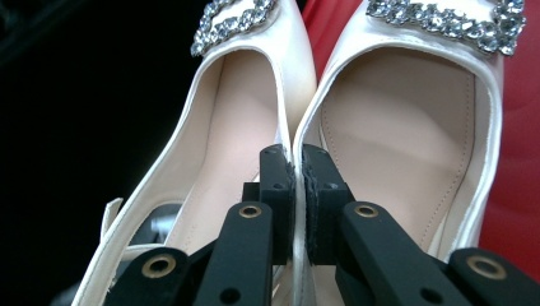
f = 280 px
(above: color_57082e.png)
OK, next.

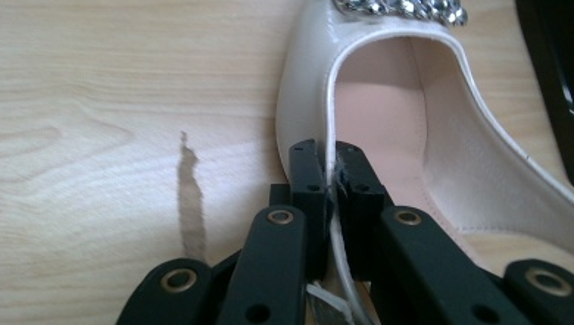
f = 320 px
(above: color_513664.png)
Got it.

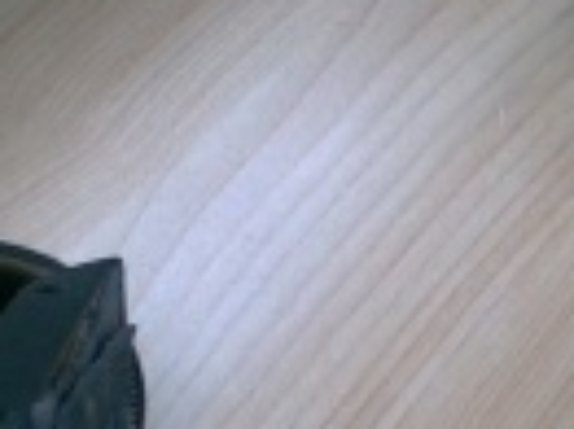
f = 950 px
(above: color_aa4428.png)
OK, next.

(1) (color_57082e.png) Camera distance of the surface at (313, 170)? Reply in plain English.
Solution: Looking through the camera, the surface at (313, 170) is about 85 mm away.
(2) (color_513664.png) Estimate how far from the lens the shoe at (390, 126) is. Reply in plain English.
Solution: The camera is separated from the shoe at (390, 126) by 160 mm.
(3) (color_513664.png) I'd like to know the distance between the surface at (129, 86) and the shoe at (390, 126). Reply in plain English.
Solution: The 3D distance between the surface at (129, 86) and the shoe at (390, 126) comes to 121 mm.
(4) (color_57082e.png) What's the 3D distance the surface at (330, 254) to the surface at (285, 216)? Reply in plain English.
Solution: In the real scene, the surface at (330, 254) and the surface at (285, 216) are separated by 17 mm, point to point.
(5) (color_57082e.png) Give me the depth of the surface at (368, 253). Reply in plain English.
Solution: The camera's distance to the surface at (368, 253) comes out to 56 mm.
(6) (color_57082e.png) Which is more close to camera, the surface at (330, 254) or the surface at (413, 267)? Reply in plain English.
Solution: Of the surface at (330, 254) and the surface at (413, 267), the lower depth value goes to the surface at (413, 267).
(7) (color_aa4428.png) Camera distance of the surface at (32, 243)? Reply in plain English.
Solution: The estimated depth of the surface at (32, 243) from the camera is 208 mm.
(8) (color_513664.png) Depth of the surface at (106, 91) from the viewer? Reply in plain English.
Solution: Seen from the camera, the surface at (106, 91) lies at a depth of 126 mm.
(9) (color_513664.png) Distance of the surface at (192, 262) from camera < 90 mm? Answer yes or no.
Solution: Yes.
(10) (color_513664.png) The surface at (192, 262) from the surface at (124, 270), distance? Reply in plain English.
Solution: The distance of the surface at (192, 262) from the surface at (124, 270) is about 68 mm.
